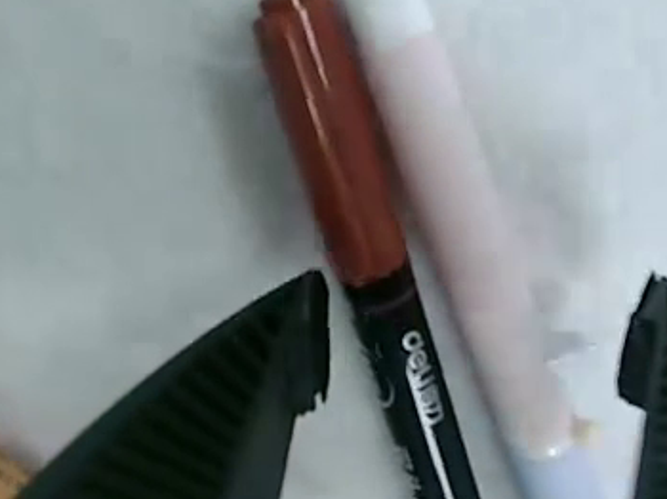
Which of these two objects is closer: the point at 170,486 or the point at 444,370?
the point at 170,486

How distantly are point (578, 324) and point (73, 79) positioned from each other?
92 millimetres

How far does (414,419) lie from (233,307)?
0.117 ft

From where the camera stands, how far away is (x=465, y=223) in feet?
0.465

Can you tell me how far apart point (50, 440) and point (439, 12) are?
9.5cm

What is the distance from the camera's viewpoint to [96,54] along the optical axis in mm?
134

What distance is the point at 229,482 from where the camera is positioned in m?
0.095

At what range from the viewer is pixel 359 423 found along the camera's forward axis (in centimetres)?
15.0

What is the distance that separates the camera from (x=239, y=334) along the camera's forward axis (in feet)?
0.378

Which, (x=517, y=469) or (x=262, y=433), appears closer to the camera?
(x=262, y=433)

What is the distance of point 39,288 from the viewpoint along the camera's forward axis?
0.469 ft

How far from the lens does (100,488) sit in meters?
0.091

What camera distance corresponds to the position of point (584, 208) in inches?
5.57

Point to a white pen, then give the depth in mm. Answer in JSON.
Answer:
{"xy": [444, 174], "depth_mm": 140}

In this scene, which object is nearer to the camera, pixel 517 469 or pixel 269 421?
pixel 269 421

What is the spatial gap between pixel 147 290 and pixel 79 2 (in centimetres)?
4.6

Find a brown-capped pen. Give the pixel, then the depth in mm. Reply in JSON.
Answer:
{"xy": [332, 141], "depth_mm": 134}

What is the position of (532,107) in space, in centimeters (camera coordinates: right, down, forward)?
(3.2, -2.3, 13.7)

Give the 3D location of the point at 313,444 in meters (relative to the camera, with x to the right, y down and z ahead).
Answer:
(-0.003, 0.033, 0.150)
